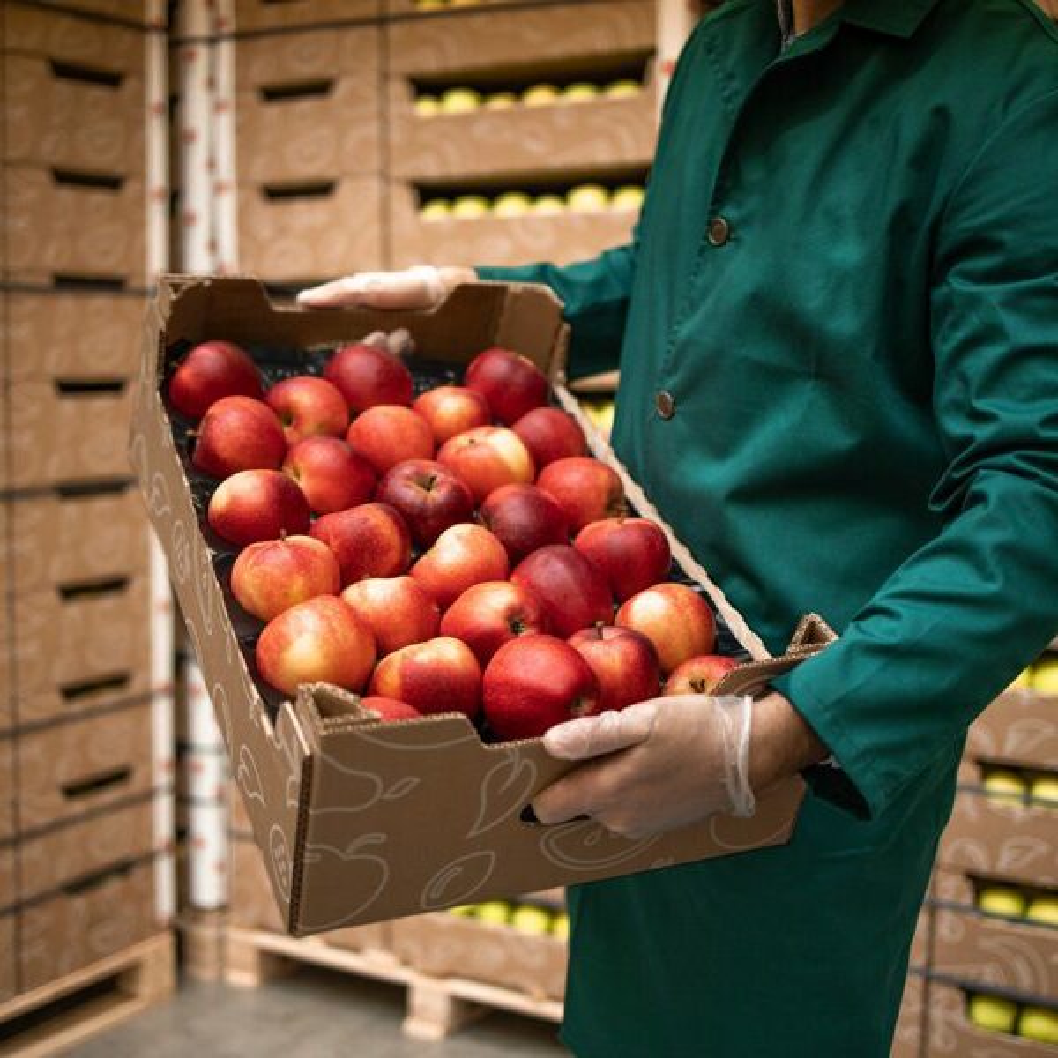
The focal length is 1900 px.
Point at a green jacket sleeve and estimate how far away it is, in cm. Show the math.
Pixel: (586, 304)
Edge pixels: (554, 265), (619, 357)
Apparent span = sqrt((619 - 554)**2 + (357 - 265)**2) = 113 px
Real span ~ 10.7 cm
Depth = focal length * real span / apparent span = 1900 * 10.7 / 113 = 179.9 cm
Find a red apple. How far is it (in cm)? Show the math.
Pixel: (316, 648)
Edge pixels: (256, 653), (372, 642)
Apparent span = sqrt((372 - 256)**2 + (653 - 642)**2) = 117 px
Real span ~ 8.2 cm
Depth = focal length * real span / apparent span = 1900 * 8.2 / 117 = 133.2 cm
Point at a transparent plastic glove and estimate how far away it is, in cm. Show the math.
Pixel: (653, 766)
Edge pixels: (536, 797), (748, 746)
Apparent span = sqrt((748 - 536)**2 + (797 - 746)**2) = 218 px
Real span ~ 14.8 cm
Depth = focal length * real span / apparent span = 1900 * 14.8 / 218 = 129.0 cm
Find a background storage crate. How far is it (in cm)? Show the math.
Pixel: (81, 648)
Edge pixels: (16, 699), (147, 596)
Apparent span = sqrt((147 - 16)**2 + (699 - 596)**2) = 167 px
Real span ~ 25.3 cm
Depth = focal length * real span / apparent span = 1900 * 25.3 / 167 = 287.8 cm
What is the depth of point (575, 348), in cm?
181.7
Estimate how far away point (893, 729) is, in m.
1.31
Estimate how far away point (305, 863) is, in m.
1.22
